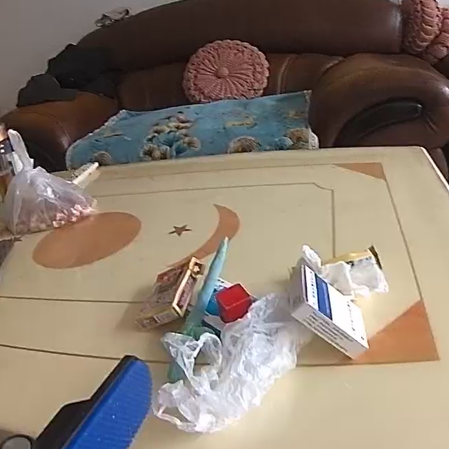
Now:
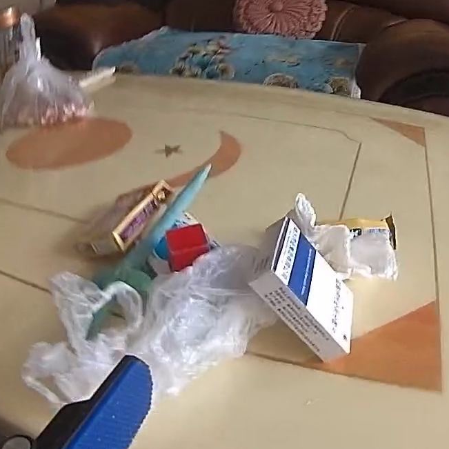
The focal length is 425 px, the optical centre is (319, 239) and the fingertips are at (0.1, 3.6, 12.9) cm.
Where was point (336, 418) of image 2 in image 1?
[371, 393]
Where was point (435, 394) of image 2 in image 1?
[436, 361]
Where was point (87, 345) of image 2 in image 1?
[196, 379]
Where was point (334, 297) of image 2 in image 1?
[348, 313]
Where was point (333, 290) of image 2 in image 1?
[346, 308]
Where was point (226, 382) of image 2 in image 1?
[288, 387]
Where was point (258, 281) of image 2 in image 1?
[297, 312]
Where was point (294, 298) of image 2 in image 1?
[323, 317]
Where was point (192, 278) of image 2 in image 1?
[252, 320]
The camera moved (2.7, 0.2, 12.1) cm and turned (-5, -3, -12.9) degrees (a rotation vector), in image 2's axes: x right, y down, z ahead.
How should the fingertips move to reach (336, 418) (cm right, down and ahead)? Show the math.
Match in image 1: (371, 393)
Lens distortion: significant, but it mostly cancels in the depth
Corrected for the turn = (371, 393) rotated by (5, 3, 12.9) degrees = (361, 363)
Parallax in y = 363 - 418 = -55 px
Pixels from centre = 363 - 239 = 124 px
Depth = (focal length · move down - pixels from centre · move ahead) / parallax = (425 · 0.2 - 124 · 12.1) / (-55) = (85 - 1500.4) / (-55) = -1415.4 / (-55) = 25.7 cm
Right of the camera ≈ 1.1 cm
Down from the camera ≈ 11.6 cm
Offset = (right, down, depth) - fingertips = (1.1, 11.6, 25.7) - (0.1, 3.6, 12.9) = (1.0, 8.0, 12.8) cm
If I closed now, would that point be between the fingertips? no
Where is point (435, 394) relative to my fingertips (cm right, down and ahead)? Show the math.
Match in image 1: (436, 361)
Lens distortion: significant, but it mostly cancels in the depth
Corrected for the turn = (436, 361) rotated by (5, 3, 12.9) degrees = (431, 349)
Parallax in y = 349 - 394 = -45 px
Pixels from centre = 349 - 239 = 110 px
Depth = (focal length · move down - pixels from centre · move ahead) / parallax = (425 · 0.2 - 110 · 12.1) / (-45) = (85 - 1331) / (-45) = -1246 / (-45) = 27.7 cm
Right of the camera ≈ 8.1 cm
Down from the camera ≈ 10.8 cm
Offset = (right, down, depth) - fingertips = (8.1, 10.8, 27.7) - (0.1, 3.6, 12.9) = (8.0, 7.2, 14.8) cm
If I closed now, would that point be between the fingertips? no
